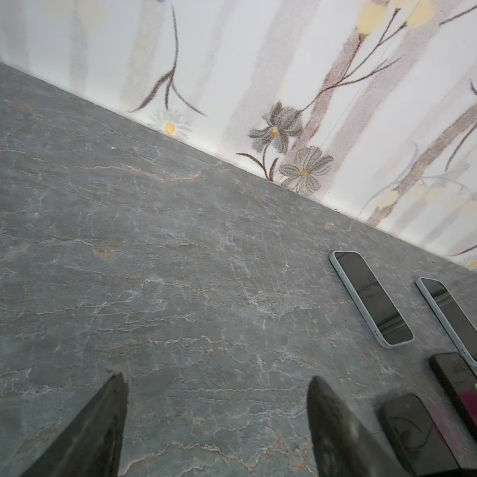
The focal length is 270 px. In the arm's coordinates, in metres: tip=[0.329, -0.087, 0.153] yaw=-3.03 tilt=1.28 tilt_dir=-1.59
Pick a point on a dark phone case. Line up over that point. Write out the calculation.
Dark phone case: at (448, 386)
Going straight down, the gripper lands at: (131, 456)
Error right in the image ≈ 0.400 m
Error up in the image ≈ 0.085 m
Image right, in the arm's axes = (cos(yaw), sin(yaw)) = (cos(-3.03), sin(-3.03)) = (-0.994, -0.111)
Image up, in the arm's axes = (-sin(yaw), cos(yaw)) = (0.111, -0.994)
Move = error right × image right + error up × image up = 0.400 × (-0.994, -0.111) + 0.085 × (0.111, -0.994) = (-0.388, -0.129) m
New position = tip + move = (0.329, -0.087) + (-0.388, -0.129) = (-0.059, -0.216) m
Length of the move = √((-0.388)² + (-0.129)²) = 0.409 m
Already lined up (within 0.02 m)? 0.409 ≥ 0.02, so no
